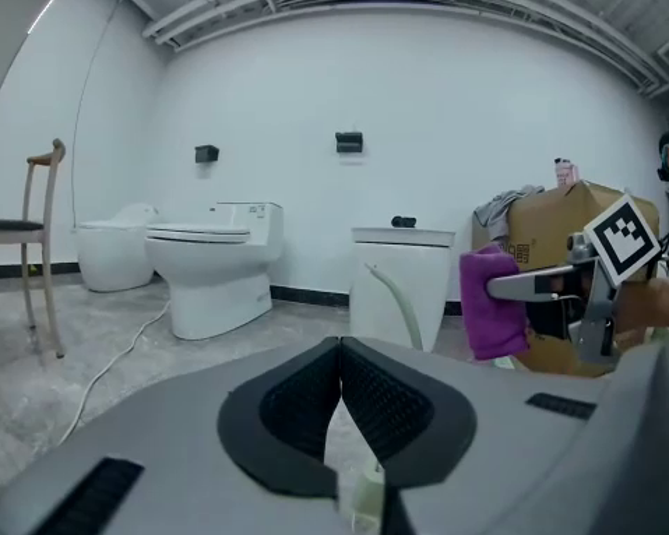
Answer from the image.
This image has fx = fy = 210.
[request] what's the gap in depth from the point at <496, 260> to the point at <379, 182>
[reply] about 1.02 metres
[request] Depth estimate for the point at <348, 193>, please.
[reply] about 1.27 metres
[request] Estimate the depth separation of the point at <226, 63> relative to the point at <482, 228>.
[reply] about 0.29 metres
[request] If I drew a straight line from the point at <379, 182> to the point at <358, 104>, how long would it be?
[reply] about 0.59 metres
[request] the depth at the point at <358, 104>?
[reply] about 1.17 metres
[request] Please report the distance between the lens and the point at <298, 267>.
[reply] about 1.39 metres
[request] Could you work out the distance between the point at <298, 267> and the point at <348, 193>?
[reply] about 0.59 metres
